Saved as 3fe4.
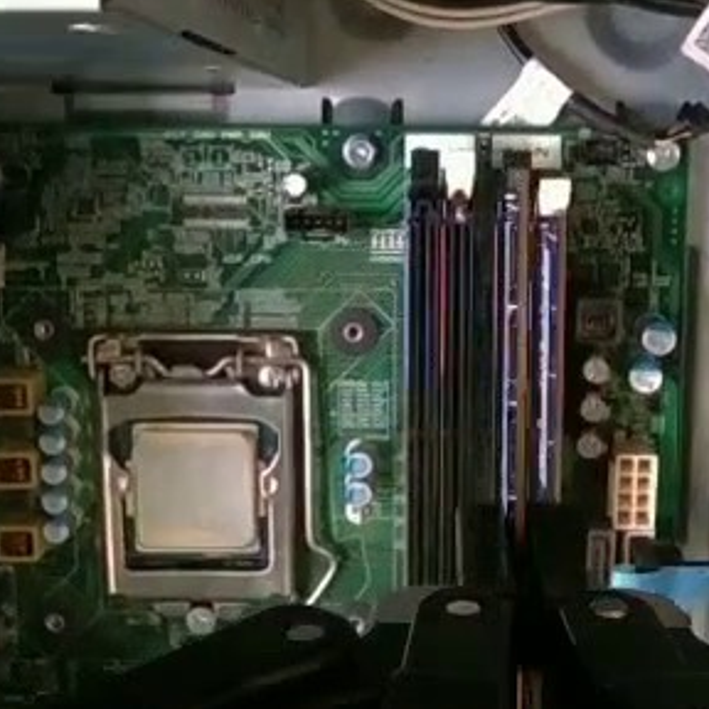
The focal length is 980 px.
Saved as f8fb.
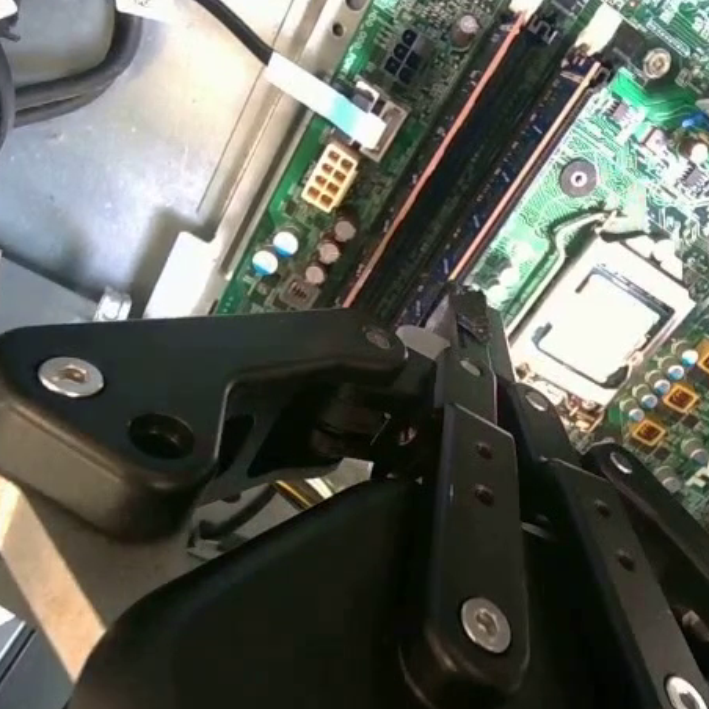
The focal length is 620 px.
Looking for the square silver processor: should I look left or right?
Right
